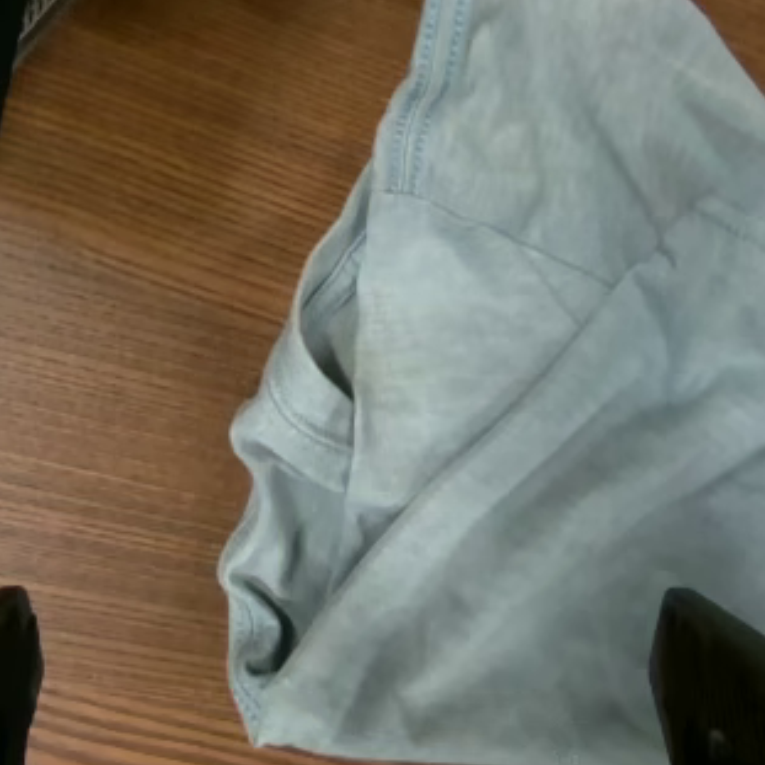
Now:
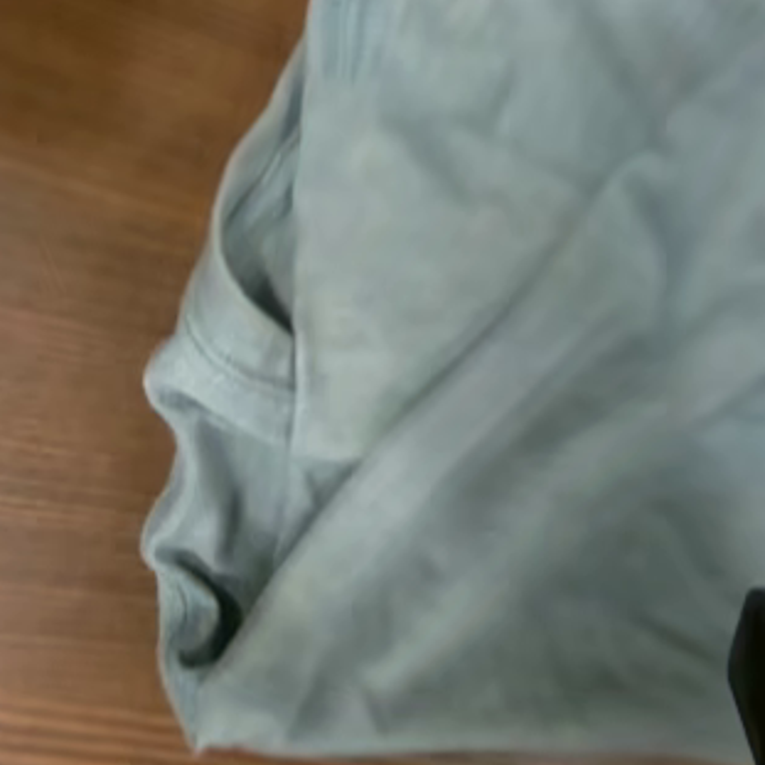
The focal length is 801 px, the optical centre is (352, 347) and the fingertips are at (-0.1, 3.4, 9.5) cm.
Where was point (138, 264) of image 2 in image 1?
[231, 337]
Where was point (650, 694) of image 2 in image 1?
[649, 728]
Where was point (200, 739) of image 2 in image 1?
[260, 737]
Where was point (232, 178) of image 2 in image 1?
[310, 270]
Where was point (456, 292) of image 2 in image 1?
[490, 368]
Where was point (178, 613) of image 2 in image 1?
[245, 630]
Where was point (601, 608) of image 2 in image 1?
[610, 648]
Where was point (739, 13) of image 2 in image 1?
[734, 144]
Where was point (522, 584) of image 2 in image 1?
[541, 621]
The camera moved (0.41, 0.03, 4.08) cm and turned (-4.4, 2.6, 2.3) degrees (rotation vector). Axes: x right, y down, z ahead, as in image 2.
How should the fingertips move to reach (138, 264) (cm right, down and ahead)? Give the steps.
Match in image 1: (231, 337)
Lens distortion: small
With the camera's turn undone = (231, 337) rotated by (4.4, -2.6, -2.3) degrees = (191, 281)
Parallax in x = 191 - 138 = 53 px
Pixels from centre = 191 - 352 = -161 px
Depth = (focal length * move right - pixels from centre * move ahead) / parallax = (801 * 0.41 - (-161) * 4.08) / 53 = (328.41 - (-656.88)) / 53 = 985.29 / 53 = 18.6 cm
Right of the camera = (x - centre x) * depth / focal length = (138 - 352) * 18.6 / 801 = -5.0 cm
Down from the camera = (y - centre y) * depth / focal length = (264 - 347) * 18.6 / 801 = -1.9 cm
From the fingertips = (right, down, depth) - fingertips = (-5.0, -1.9, 18.6) - (-0.1, 3.4, 9.5) = (-4.9, -5.3, 9.1) cm
Is that point where the fingertips would close? no
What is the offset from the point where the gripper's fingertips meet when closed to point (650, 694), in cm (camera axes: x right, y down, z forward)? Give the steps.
Match in image 1: (649, 728)
Lens distortion: small
With the camera's turn undone = (649, 728) rotated by (4.4, -2.6, -2.3) degrees = (613, 639)
Parallax in y = 639 - 694 = -55 px
Pixels from centre = 639 - 347 = 292 px
Depth = (focal length * move down - pixels from centre * move ahead) / parallax = (801 * 0.03 - 292 * 4.08) / (-55) = (24.03 - 1191.36) / (-55) = -1167.33 / (-55) = 21.2 cm
Right of the camera = (x - centre x) * depth / focal length = (650 - 352) * 21.2 / 801 = 7.9 cm
Down from the camera = (y - centre y) * depth / focal length = (694 - 347) * 21.2 / 801 = 9.2 cm
From the fingertips = (right, down, depth) - fingertips = (7.9, 9.2, 21.2) - (-0.1, 3.4, 9.5) = (8.0, 5.8, 11.7) cm
Is that point where the fingertips would close? no
